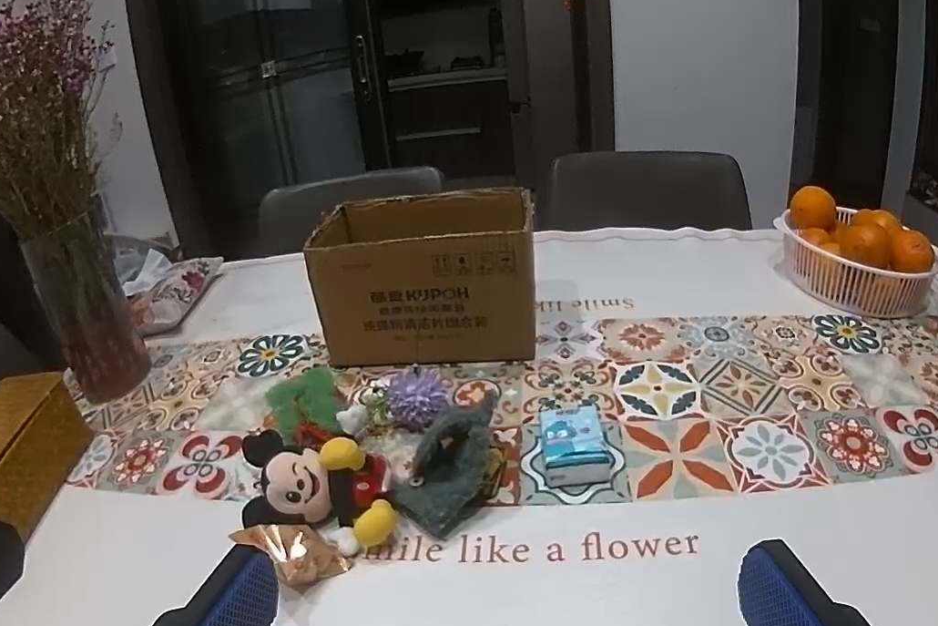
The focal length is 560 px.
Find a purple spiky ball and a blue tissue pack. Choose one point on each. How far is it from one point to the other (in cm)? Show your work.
Purple spiky ball: at (416, 400), depth: about 50.8 cm
Blue tissue pack: at (571, 455), depth: about 45.4 cm
Gap in the image plane: about 14.1 cm
Depth gap = 50.8 - 45.4 = 5.4 cm
Straight-line distance = sqrt(gap in the image plane^2 + depth gap^2) = sqrt(14.1^2 + 5.4^2) = 15.1 cm
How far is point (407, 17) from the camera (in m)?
3.231
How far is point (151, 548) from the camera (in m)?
0.425
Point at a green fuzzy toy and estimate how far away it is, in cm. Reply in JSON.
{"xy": [307, 400], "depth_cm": 49.8}
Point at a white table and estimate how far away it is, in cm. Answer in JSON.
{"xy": [908, 578], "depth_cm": 33.9}
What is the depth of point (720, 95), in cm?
146.0
